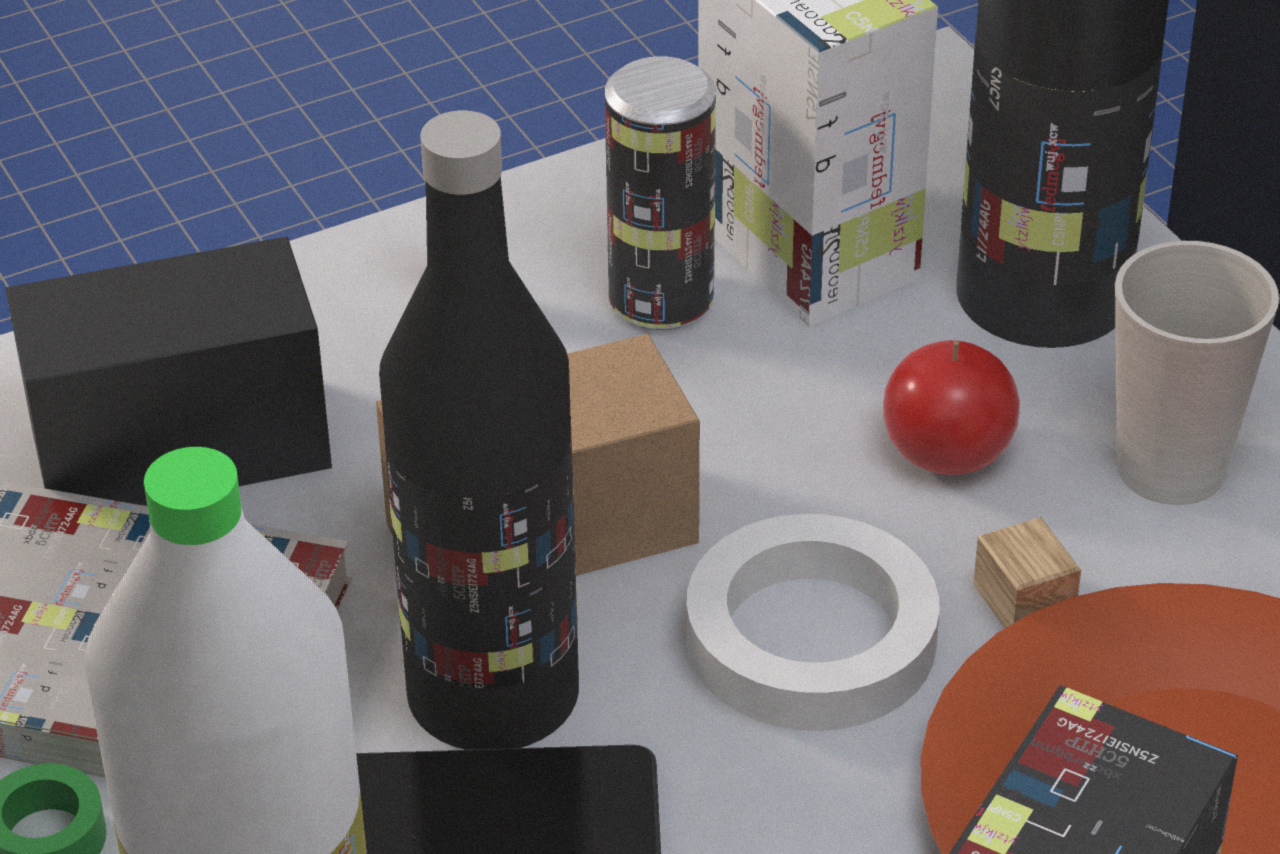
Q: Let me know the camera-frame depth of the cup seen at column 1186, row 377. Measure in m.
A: 1.4 meters.
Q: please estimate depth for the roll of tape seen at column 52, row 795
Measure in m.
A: 1.3 meters.
